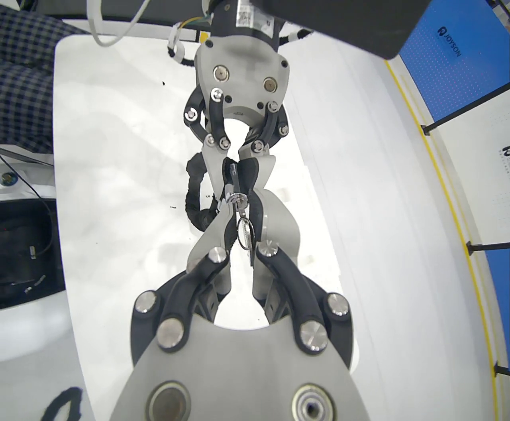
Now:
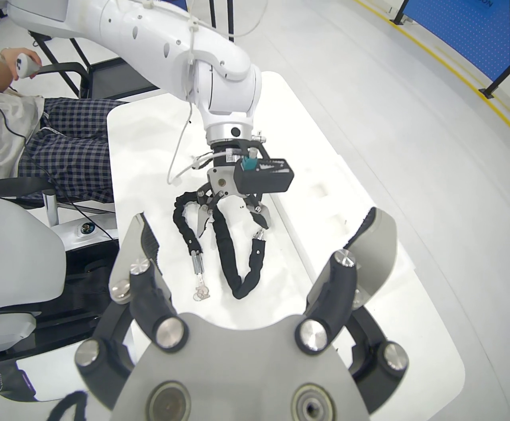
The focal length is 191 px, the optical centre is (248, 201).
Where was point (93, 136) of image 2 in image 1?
[31, 63]
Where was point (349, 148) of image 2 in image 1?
[307, 148]
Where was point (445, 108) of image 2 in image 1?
[390, 134]
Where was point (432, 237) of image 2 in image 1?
[351, 239]
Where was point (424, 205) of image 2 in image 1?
[352, 213]
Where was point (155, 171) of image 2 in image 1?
[112, 134]
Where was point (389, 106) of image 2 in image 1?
[349, 119]
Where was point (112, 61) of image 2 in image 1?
out of view
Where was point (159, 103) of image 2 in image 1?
[129, 48]
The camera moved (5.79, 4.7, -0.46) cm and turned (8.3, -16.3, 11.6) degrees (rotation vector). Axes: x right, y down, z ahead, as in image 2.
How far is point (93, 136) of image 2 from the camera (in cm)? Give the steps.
Same point in image 1: (31, 63)
Lens distortion: too large to triangulate
Depth by eye ~ 65.7 cm
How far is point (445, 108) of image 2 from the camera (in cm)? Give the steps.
Same point in image 1: (390, 134)
Lens distortion: too large to triangulate
Depth by eye ~ 152.6 cm
